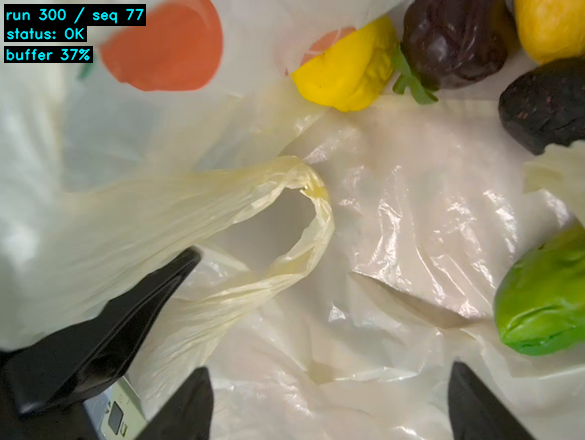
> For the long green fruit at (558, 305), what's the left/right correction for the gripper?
Something like 10.1 centimetres to the right.
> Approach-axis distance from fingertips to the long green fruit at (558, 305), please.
Roughly 4.7 centimetres.
